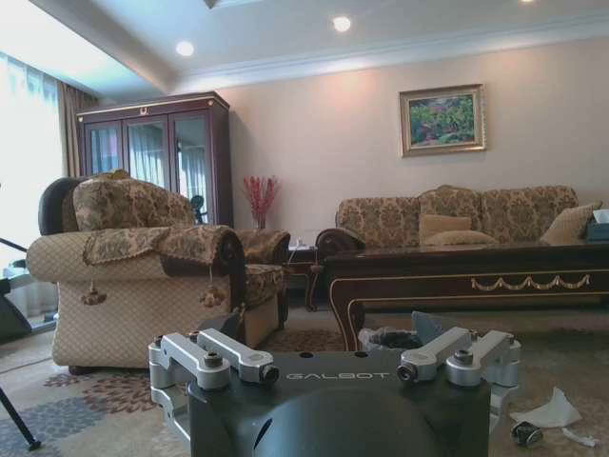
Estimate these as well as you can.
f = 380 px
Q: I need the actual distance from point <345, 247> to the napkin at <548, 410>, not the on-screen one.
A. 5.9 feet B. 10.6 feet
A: A
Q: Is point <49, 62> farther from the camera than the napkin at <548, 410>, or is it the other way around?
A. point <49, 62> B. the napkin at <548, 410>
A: A
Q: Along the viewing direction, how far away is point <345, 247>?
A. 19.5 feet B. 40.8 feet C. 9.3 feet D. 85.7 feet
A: C
